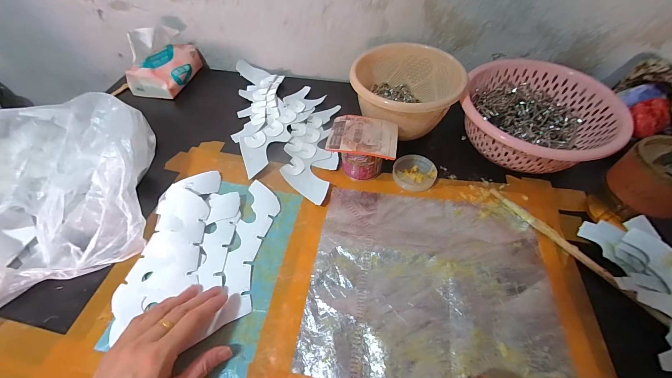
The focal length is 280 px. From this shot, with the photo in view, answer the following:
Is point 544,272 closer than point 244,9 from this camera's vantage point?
Yes

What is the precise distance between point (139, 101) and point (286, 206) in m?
0.41

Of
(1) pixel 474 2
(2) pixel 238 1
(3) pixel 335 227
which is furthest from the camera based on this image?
(2) pixel 238 1

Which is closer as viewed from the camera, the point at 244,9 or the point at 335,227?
the point at 335,227

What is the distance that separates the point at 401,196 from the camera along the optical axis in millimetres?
426

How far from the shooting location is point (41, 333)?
12.47 inches

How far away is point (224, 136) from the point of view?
0.50m

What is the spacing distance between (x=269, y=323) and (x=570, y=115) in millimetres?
537

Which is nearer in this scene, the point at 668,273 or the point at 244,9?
the point at 668,273

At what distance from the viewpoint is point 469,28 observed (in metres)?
0.47

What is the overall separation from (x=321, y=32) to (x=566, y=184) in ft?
1.62

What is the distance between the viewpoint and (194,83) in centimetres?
59.7

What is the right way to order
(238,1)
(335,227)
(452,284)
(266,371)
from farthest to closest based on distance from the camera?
(238,1)
(335,227)
(452,284)
(266,371)

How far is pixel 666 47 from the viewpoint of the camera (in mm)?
396

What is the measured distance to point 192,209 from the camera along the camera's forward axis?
0.39 meters

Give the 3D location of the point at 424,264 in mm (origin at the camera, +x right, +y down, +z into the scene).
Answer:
(113, 96, 359)

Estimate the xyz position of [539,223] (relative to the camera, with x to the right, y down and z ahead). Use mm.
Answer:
(268, 45, 372)

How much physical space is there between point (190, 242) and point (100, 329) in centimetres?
12.8

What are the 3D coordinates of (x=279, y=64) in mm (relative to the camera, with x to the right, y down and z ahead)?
(-123, -270, 613)

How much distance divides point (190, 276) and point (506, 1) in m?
0.60

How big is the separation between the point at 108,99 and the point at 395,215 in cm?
47.0

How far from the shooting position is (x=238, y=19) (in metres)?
0.55

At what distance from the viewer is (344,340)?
310 millimetres
